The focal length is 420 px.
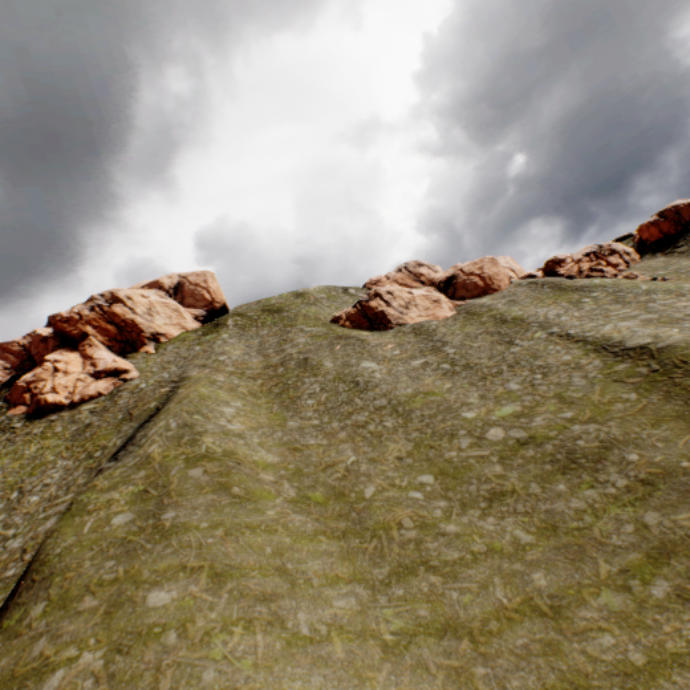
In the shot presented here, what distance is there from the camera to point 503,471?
2379 centimetres

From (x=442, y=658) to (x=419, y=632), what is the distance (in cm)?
131

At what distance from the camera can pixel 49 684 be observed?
15.3 meters

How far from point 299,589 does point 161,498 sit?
36.9 feet

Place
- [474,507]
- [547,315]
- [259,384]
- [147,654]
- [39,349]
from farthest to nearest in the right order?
[39,349] > [259,384] > [547,315] > [474,507] > [147,654]

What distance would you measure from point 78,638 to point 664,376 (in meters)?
32.3

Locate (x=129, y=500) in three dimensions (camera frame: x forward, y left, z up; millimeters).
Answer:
(25589, 12419, -9040)

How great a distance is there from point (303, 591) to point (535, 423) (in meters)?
17.1

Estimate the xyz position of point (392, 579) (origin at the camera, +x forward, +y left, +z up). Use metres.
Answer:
(18.79, -2.13, -10.31)

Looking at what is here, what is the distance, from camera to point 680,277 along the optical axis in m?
42.7

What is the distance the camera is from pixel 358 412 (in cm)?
3497

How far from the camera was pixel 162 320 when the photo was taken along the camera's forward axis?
68.9 m

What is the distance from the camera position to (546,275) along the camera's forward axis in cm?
5867

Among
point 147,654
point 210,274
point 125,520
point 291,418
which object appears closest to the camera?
point 147,654

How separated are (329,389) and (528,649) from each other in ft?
90.4

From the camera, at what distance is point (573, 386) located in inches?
1132

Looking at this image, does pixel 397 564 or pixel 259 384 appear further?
pixel 259 384

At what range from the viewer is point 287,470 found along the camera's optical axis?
28269mm

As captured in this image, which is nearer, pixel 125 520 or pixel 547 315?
pixel 125 520

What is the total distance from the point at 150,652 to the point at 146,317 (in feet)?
194

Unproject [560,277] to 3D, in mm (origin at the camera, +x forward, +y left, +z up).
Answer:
(51928, -27309, 8440)

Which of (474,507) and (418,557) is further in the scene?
(474,507)

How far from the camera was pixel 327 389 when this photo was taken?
132ft
